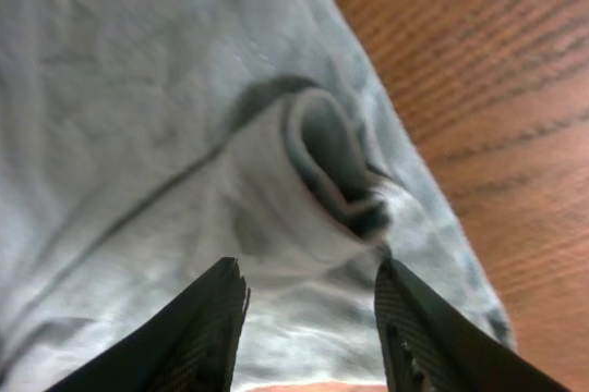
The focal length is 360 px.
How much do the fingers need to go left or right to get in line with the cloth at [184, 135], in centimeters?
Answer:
3.5 to the left
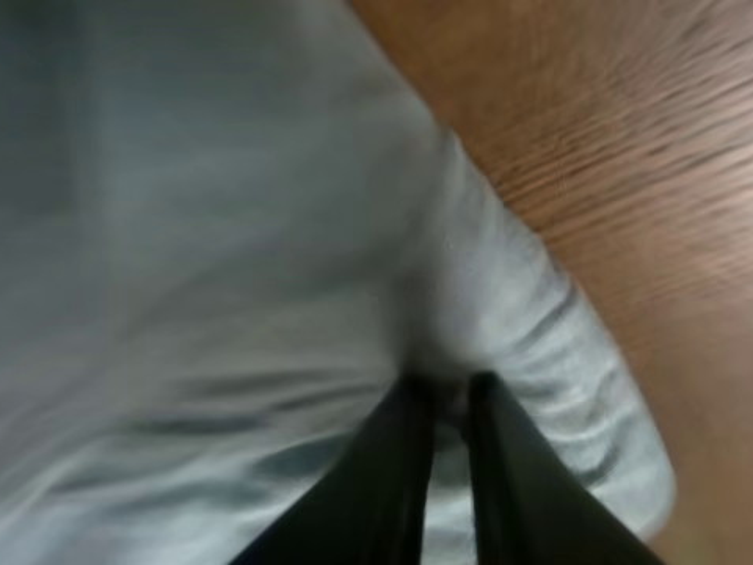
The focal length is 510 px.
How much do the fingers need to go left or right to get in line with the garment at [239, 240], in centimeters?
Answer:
3.6 to the left
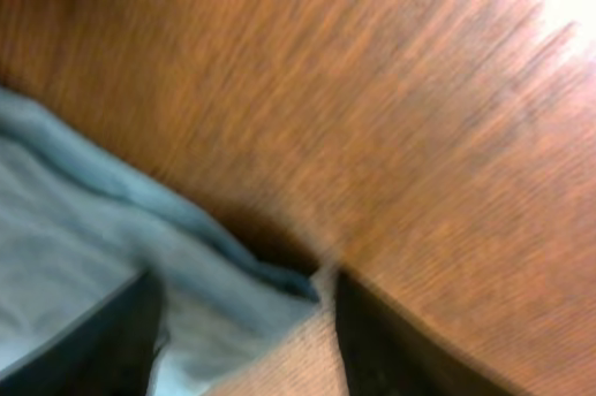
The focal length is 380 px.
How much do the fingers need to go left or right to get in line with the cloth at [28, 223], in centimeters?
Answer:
5.0 to the left
